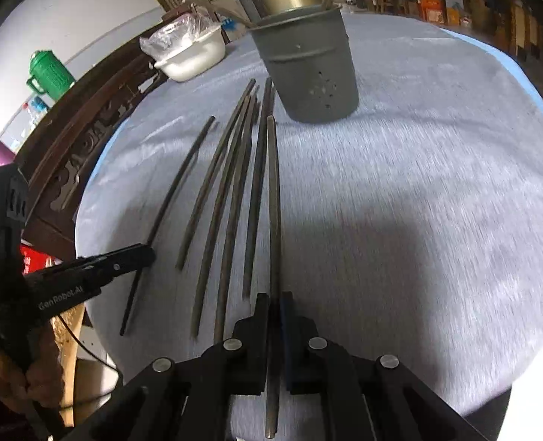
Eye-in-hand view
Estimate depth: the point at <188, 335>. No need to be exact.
133 millimeters

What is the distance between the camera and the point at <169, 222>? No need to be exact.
194 millimeters

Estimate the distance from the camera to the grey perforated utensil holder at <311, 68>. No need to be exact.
142 millimeters

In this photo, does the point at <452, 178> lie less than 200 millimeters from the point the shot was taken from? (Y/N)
Y

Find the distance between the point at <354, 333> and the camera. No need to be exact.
102 millimeters

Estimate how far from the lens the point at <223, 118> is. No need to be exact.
256 millimeters

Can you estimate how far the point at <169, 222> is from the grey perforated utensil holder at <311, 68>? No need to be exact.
175 millimeters

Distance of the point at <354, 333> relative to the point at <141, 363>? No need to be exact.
158 millimeters

